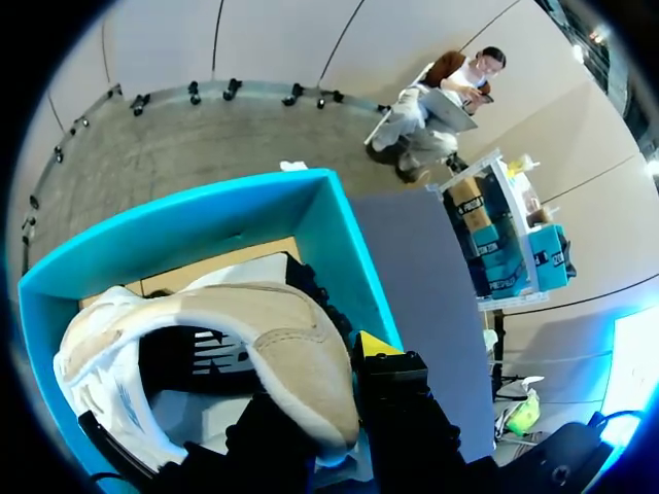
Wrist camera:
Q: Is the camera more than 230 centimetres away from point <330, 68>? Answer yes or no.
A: no
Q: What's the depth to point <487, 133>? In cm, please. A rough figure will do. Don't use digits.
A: one hundred forty-three centimetres
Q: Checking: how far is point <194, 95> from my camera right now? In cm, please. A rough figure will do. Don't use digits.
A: ninety-seven centimetres
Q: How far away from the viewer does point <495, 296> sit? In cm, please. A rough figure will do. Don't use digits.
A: one hundred two centimetres
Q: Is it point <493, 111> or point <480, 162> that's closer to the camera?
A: point <480, 162>
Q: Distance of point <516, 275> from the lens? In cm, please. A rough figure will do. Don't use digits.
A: ninety-seven centimetres
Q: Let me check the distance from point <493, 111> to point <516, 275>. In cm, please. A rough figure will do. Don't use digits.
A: one hundred thirty-six centimetres
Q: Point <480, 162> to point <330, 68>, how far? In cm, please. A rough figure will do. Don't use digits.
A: one hundred twenty-two centimetres
